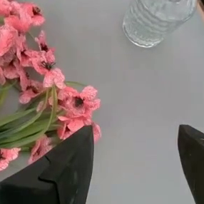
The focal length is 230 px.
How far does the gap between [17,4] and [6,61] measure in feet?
0.255

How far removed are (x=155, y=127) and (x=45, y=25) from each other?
0.188 m

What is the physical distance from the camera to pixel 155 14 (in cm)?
24.3

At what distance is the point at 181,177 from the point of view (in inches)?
10.78

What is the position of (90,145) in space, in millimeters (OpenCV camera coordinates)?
(-4, 17, 91)

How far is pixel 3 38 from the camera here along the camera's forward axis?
229 millimetres

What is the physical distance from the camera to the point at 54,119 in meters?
0.230

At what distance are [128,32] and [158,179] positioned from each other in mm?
189

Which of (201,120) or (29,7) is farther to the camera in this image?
(201,120)

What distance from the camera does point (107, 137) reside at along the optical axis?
268mm

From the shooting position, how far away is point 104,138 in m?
0.267

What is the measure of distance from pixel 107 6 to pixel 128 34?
0.051m

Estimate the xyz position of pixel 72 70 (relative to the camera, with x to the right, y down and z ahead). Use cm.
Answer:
(-3.5, -3.8, 28.1)

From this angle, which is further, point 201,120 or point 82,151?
point 201,120

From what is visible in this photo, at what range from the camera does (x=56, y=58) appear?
0.281 metres

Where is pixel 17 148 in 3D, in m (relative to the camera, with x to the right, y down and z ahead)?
(-0.080, 0.044, 0.223)

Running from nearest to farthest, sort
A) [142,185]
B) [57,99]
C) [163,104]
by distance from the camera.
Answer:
[57,99], [142,185], [163,104]

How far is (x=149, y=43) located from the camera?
0.989 ft

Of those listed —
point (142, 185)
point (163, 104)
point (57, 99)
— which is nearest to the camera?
point (57, 99)

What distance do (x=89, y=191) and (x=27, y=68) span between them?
0.153 meters

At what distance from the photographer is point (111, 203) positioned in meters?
0.249
